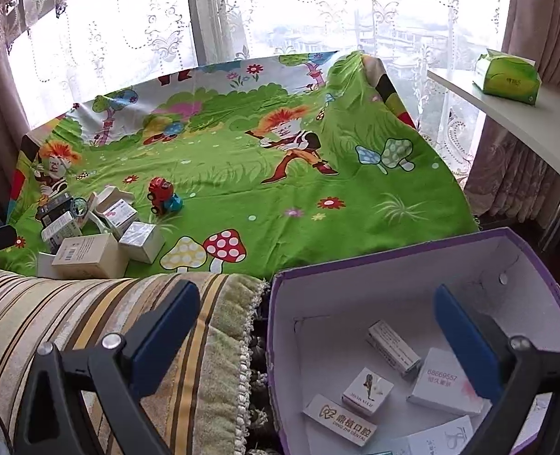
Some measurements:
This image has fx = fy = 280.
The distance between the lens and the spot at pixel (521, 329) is 9.7 in.
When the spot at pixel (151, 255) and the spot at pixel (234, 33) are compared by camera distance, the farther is the spot at pixel (234, 33).
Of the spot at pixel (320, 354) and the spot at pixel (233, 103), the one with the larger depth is the spot at pixel (233, 103).
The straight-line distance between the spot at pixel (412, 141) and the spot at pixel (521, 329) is 12.4 in.
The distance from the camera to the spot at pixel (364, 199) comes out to 14.1 in.
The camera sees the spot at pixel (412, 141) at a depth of 14.4 in.
